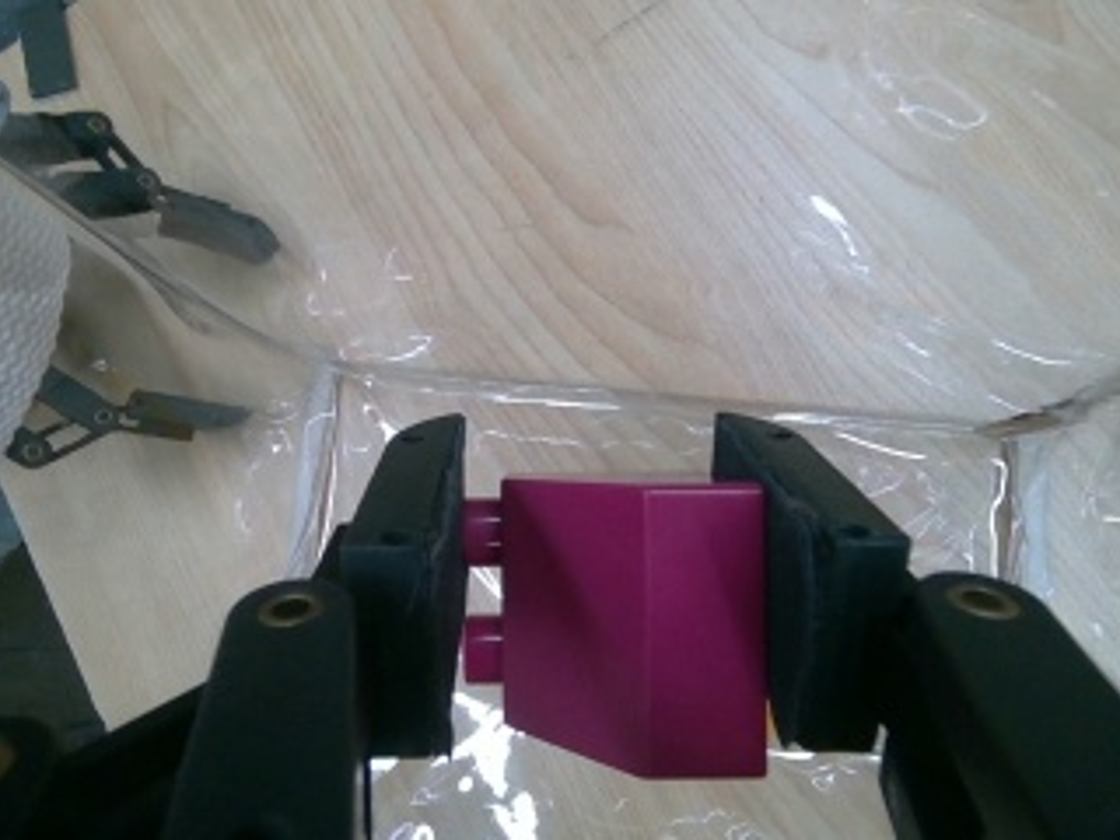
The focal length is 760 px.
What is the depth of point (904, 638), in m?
0.070
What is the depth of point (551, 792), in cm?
24.7
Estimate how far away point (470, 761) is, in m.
0.252
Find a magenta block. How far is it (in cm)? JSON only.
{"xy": [624, 656], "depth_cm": 8.5}
